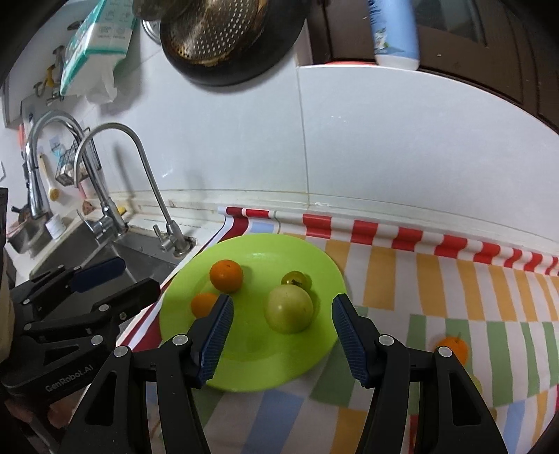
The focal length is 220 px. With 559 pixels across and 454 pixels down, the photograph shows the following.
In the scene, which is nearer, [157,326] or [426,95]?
[426,95]

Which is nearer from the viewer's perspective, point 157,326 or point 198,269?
point 157,326

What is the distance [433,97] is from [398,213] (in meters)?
0.169

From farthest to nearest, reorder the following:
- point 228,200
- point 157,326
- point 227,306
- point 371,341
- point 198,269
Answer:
point 228,200 → point 198,269 → point 157,326 → point 227,306 → point 371,341

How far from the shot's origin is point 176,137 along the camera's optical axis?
1.075ft

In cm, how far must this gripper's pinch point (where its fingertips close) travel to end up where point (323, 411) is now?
11.6

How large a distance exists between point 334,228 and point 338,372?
0.195 m

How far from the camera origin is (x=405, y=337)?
0.595 ft

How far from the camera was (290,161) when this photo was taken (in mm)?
291

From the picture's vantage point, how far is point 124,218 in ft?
1.645

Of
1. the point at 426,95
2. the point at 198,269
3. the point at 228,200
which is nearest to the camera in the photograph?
the point at 426,95

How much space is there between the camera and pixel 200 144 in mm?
321

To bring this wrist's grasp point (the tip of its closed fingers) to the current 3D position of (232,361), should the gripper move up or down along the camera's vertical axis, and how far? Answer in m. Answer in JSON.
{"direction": "down", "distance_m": 0.080}

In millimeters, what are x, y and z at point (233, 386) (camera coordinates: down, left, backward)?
(127, 43, -153)

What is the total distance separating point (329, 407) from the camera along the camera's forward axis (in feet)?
0.464

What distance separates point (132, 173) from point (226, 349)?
50.3 centimetres

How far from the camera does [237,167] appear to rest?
0.328 meters

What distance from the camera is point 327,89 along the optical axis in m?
0.208

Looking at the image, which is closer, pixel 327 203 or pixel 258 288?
pixel 258 288

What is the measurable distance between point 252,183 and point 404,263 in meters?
0.260

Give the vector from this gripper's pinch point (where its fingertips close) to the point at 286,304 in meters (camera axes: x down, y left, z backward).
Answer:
(0.022, -0.002, -0.060)

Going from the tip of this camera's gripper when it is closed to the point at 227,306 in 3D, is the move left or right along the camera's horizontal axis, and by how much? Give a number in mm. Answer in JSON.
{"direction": "left", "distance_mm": 30}

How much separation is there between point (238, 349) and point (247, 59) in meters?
0.325

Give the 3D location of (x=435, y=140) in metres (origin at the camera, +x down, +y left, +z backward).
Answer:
(-0.122, -0.186, -0.192)

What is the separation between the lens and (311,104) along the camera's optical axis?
0.227 meters

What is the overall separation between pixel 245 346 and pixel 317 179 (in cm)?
23.3

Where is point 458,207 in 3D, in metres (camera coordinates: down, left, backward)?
(-0.046, -0.249, -0.227)
